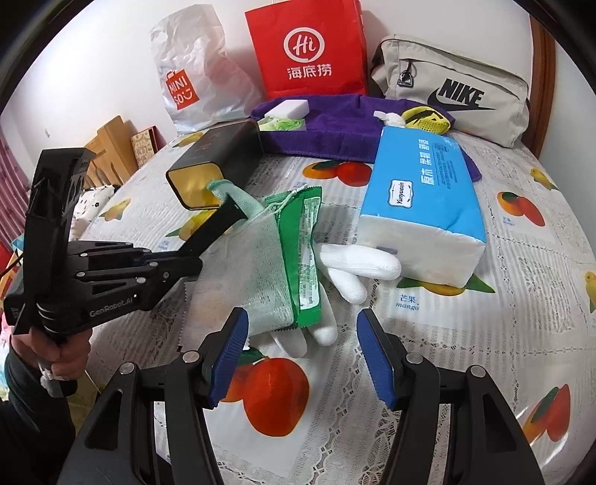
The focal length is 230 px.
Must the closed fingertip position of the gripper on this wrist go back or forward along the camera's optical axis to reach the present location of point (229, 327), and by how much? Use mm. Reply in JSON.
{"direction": "back", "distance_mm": 34}

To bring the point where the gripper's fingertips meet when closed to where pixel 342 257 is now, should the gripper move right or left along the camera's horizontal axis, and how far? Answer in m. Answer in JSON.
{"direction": "right", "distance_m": 0.025}

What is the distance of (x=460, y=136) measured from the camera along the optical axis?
0.988ft

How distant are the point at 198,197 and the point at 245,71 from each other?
1.398ft

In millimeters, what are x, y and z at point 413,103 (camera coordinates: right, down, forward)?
(204, -277, 322)

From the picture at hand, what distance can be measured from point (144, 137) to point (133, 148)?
100 millimetres

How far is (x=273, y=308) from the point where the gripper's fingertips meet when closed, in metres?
0.021

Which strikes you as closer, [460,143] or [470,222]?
[470,222]

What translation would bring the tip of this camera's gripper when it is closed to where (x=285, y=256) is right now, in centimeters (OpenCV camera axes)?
(-1.4, -3.4, 2.9)

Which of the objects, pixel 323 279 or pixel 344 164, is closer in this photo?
pixel 323 279

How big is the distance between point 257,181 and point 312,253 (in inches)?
6.40

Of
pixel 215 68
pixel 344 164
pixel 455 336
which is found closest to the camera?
pixel 455 336

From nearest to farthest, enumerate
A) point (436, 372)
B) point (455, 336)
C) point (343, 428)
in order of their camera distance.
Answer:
point (436, 372) → point (343, 428) → point (455, 336)

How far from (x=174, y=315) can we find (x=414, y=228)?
19.5 centimetres

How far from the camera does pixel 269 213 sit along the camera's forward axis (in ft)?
0.606

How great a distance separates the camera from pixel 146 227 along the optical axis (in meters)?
0.258

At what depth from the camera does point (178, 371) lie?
0.064 m

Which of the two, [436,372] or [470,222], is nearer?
[436,372]

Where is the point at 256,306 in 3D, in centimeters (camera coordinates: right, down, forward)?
(-3.0, 3.4, 14.4)

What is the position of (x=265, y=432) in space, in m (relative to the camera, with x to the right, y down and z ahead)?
(-0.023, 0.110, 0.109)

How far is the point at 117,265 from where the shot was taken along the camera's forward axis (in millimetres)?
151

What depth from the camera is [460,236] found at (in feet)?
0.375

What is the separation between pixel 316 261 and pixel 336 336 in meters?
0.052

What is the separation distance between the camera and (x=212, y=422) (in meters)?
0.114

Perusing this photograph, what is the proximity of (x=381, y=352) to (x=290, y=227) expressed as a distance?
0.374 ft

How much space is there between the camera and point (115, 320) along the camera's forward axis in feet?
0.566

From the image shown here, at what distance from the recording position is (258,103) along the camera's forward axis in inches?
18.08
